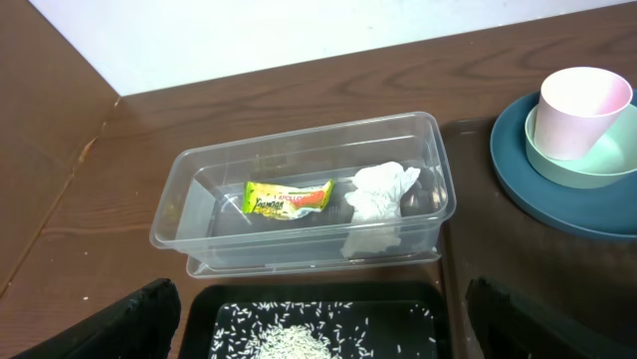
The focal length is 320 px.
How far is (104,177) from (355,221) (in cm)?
49.3

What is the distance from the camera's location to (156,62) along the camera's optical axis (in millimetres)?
663

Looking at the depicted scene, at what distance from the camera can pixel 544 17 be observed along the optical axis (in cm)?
53.5

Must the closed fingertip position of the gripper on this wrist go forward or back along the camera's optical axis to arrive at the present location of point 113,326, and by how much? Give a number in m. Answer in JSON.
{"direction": "back", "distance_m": 0.027}

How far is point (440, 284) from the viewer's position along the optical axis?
0.343 m

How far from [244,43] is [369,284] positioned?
0.498 m

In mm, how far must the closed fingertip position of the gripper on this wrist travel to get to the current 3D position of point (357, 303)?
281

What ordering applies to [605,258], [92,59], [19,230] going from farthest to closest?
[92,59], [19,230], [605,258]

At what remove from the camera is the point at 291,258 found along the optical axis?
1.236 ft

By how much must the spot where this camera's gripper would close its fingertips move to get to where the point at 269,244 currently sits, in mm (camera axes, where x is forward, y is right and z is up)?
(240, -52, -33)

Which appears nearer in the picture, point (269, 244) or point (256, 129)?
point (269, 244)

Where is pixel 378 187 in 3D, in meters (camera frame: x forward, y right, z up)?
(0.392, 0.070, -0.009)

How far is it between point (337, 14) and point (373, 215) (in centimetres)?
37.6

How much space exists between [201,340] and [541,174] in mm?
437

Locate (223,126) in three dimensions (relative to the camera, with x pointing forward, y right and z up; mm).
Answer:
(589, -177, 99)

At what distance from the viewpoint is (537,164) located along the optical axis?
0.368 m

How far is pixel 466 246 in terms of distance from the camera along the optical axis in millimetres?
360

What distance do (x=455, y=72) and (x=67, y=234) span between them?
693mm

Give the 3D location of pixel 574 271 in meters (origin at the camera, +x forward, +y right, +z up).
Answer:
(0.320, 0.255, -0.091)

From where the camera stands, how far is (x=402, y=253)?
1.188ft

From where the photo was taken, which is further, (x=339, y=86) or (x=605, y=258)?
(x=339, y=86)

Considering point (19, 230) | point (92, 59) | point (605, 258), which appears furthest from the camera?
point (92, 59)

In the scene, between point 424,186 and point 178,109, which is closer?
point 424,186

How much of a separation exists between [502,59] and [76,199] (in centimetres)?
76.6

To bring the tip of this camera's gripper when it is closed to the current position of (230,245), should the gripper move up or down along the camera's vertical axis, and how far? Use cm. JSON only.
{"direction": "down", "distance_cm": 3.5}

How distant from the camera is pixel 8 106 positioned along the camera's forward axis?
53.3cm

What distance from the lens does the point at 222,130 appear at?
22.93 inches
